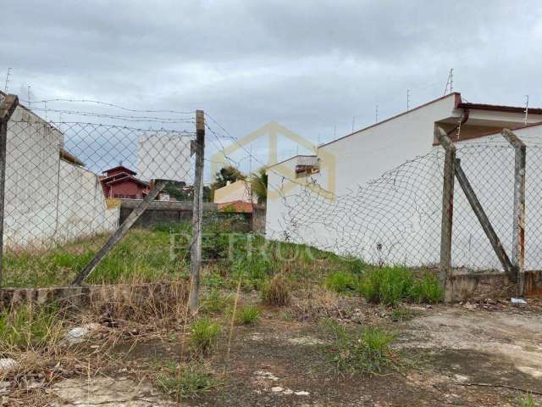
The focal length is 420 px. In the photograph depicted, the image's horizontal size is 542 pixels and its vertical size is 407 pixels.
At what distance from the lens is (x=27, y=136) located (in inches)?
269

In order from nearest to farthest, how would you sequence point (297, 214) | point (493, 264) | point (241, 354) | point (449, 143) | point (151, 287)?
1. point (241, 354)
2. point (151, 287)
3. point (449, 143)
4. point (493, 264)
5. point (297, 214)

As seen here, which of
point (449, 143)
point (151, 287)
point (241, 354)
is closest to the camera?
point (241, 354)

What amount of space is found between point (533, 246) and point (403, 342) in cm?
407

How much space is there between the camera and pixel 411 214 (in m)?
8.57

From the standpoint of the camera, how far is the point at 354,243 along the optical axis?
34.3 ft

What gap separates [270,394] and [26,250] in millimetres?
3894

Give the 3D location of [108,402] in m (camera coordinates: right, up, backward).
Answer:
(-0.83, -1.02, -2.16)

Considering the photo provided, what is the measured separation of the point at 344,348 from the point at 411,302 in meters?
2.01

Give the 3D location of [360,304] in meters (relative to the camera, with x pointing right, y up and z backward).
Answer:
(0.94, -1.06, -4.43)

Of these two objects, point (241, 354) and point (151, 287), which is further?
point (151, 287)

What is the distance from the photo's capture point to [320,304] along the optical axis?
412 centimetres

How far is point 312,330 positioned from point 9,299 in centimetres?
244

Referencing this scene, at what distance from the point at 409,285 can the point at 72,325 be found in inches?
133

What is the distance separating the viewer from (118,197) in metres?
17.6

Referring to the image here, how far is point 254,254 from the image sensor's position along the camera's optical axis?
7070mm

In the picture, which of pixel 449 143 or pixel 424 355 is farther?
pixel 449 143

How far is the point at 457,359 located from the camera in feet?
9.44

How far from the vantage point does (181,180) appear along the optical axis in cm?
378

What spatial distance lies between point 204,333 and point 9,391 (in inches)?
44.6

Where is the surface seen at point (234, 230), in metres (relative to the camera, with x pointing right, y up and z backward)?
(-0.87, -0.63, -9.91)

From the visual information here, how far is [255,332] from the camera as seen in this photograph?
3.44 meters

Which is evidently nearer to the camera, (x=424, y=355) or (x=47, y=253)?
(x=424, y=355)
